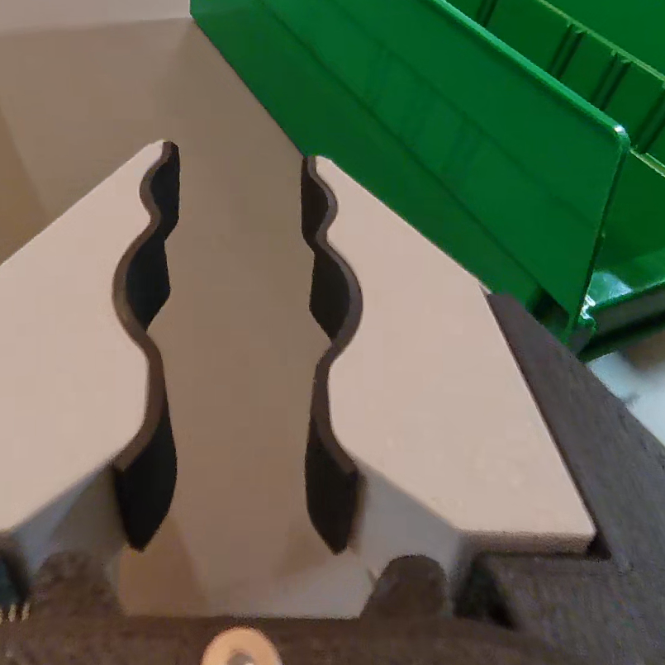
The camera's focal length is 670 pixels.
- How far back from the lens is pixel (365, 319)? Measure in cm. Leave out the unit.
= 9.1
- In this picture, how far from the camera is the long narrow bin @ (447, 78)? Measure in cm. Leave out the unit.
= 19.1
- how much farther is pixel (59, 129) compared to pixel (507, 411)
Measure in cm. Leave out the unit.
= 18.4
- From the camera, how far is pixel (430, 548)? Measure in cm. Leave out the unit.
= 7.2
